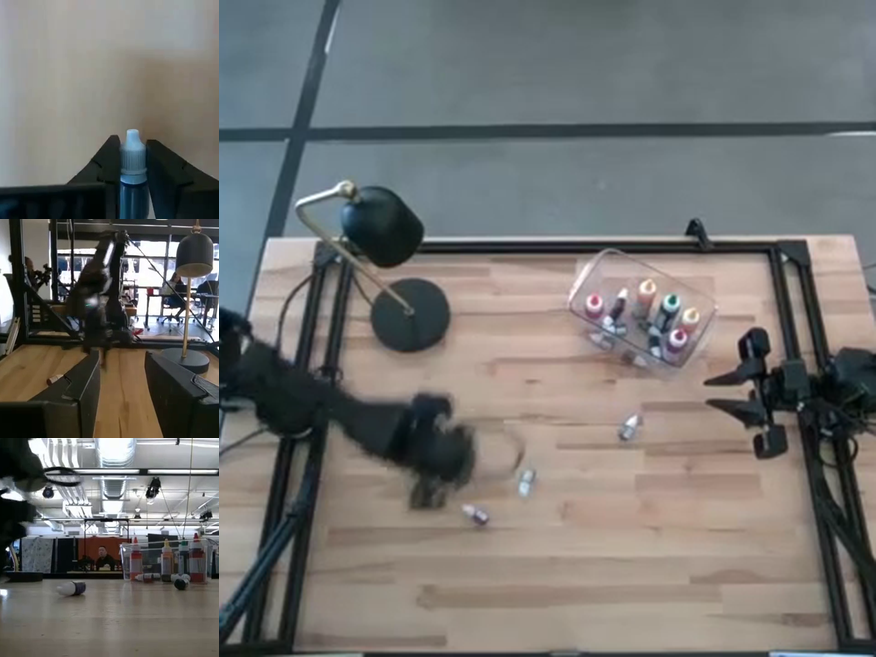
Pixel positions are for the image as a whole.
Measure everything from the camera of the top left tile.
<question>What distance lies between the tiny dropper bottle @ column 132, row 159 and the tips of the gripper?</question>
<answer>The gap between the jaw tips and the tiny dropper bottle @ column 132, row 159 is about 0.024 m.</answer>
